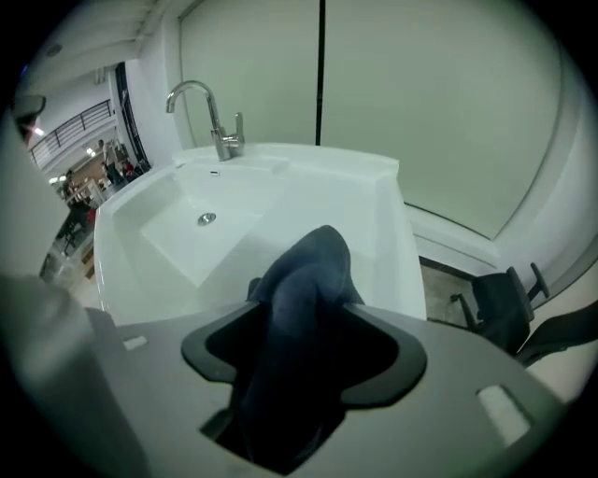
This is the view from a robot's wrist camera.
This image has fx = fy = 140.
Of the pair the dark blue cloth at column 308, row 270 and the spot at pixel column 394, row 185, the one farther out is the spot at pixel column 394, row 185.
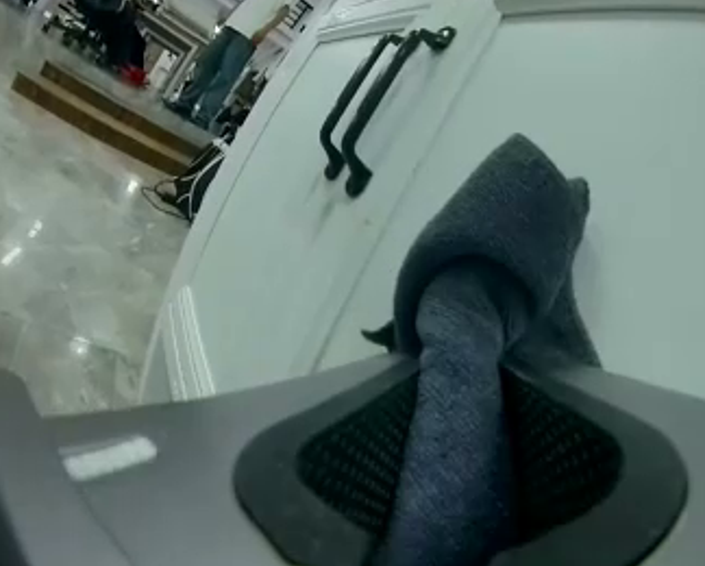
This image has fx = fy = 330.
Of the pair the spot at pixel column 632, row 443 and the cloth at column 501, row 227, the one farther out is the cloth at column 501, row 227.
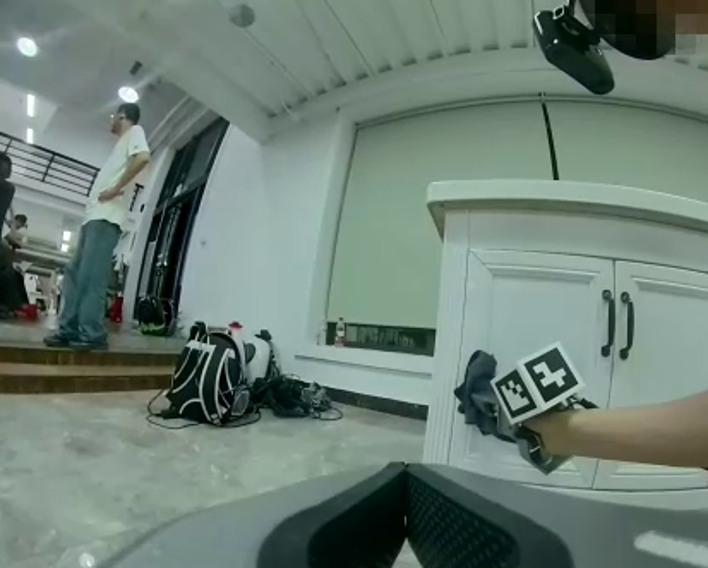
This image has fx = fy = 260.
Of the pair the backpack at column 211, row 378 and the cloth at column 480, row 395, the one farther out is the backpack.
